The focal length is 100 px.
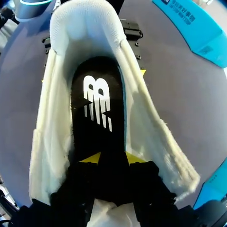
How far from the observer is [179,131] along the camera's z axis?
0.153 metres

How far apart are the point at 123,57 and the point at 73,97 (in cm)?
6.6

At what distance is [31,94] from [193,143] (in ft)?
1.112

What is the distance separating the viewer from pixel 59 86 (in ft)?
0.233

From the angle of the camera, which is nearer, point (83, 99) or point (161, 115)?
point (83, 99)

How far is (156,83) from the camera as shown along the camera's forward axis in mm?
156

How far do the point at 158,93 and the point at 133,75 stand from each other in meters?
0.109

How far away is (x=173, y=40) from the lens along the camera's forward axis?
0.575 ft

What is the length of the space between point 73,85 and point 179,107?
178 mm

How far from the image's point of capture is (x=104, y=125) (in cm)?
10.0

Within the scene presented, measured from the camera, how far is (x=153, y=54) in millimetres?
162

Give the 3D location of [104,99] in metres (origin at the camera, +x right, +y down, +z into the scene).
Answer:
(-0.009, -0.015, 0.099)

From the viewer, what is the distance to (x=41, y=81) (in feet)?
0.447

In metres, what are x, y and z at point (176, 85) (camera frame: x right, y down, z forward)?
(0.122, -0.056, 0.160)

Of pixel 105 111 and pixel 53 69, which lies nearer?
pixel 53 69

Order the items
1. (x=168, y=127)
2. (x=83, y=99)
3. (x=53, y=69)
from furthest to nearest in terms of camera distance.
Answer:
(x=168, y=127), (x=83, y=99), (x=53, y=69)

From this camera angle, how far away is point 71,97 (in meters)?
0.100
